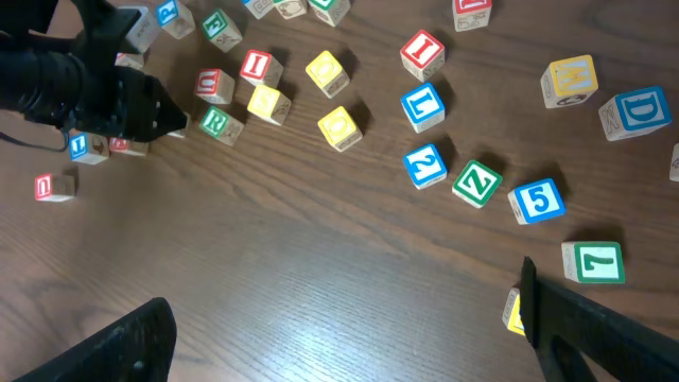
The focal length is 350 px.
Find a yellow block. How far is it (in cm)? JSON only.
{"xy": [324, 69], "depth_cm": 34.2}
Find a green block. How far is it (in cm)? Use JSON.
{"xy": [477, 181], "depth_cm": 28.6}
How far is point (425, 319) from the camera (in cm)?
31.3
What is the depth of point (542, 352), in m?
0.084
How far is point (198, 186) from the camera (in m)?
0.407
